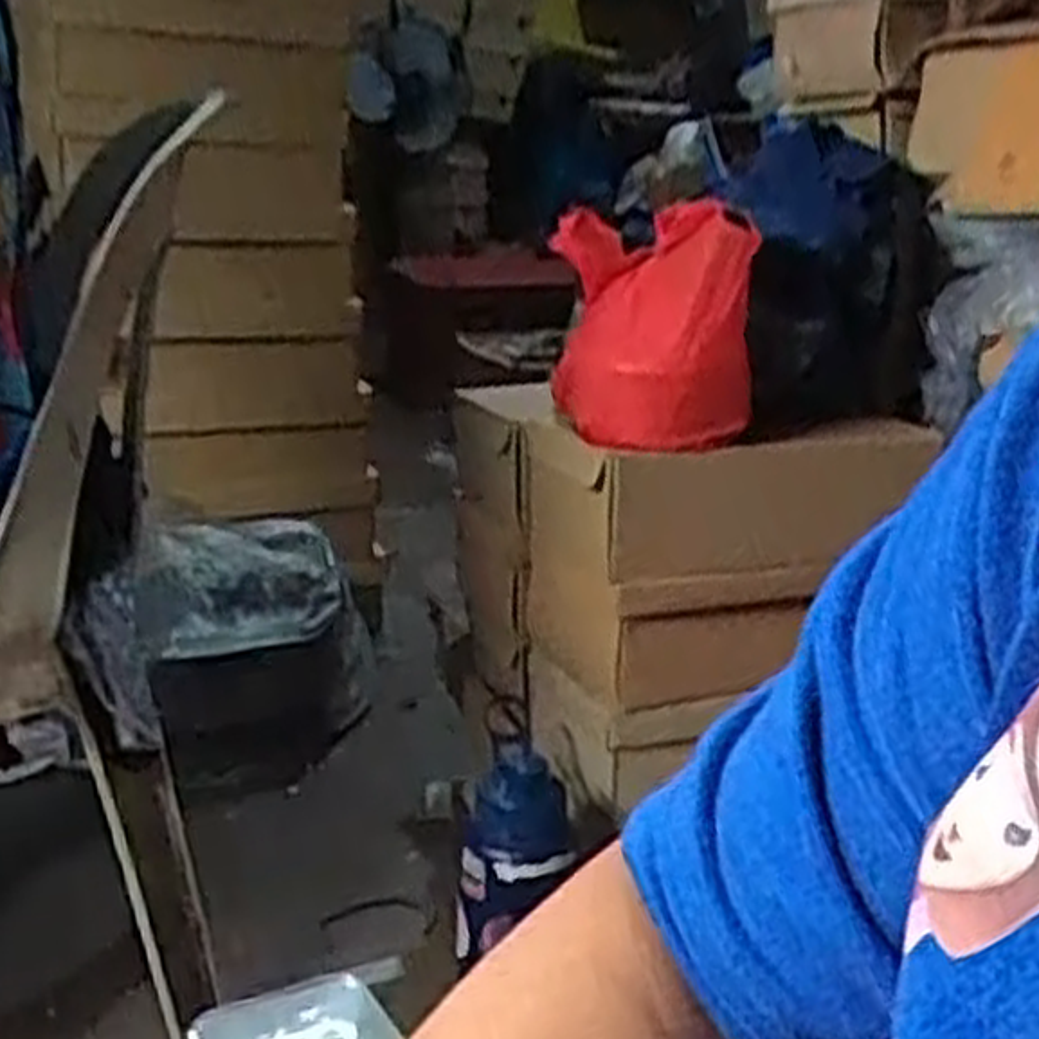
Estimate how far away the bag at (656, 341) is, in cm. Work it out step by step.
Opposite edges: (672, 204), (671, 452)
Real size ≈ 19.8 cm
Size in pixels = √((672 − 671)² + (452 − 204)²) = 248 px
Focal length ≈ 1430 px
Depth = focal length × real size / size in pixels = 1430 × 19.8 / 248 = 114.2 cm
